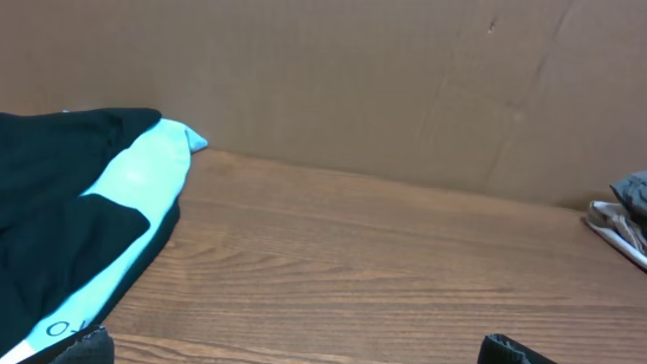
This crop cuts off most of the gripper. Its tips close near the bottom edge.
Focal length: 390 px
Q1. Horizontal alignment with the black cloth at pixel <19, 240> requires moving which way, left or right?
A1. left

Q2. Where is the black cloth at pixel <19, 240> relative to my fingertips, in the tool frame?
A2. Left: 21.5 cm / down: 7.7 cm / forward: 18.3 cm

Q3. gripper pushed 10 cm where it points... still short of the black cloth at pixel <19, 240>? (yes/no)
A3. Yes

